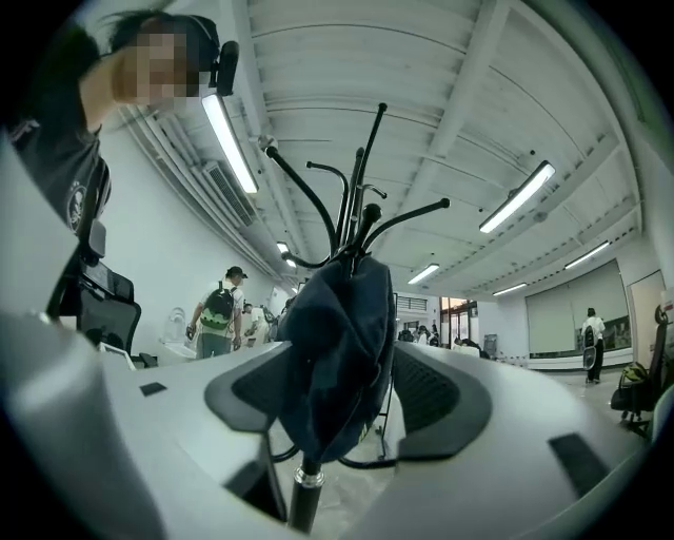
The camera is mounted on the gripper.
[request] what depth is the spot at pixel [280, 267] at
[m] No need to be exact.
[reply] It's 4.8 m away.
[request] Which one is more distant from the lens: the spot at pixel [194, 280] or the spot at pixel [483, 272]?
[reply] It's the spot at pixel [483, 272].
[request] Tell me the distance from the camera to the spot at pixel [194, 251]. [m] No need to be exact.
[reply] Around 2.3 m.
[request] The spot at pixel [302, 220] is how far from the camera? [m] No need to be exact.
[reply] 2.8 m, roughly.
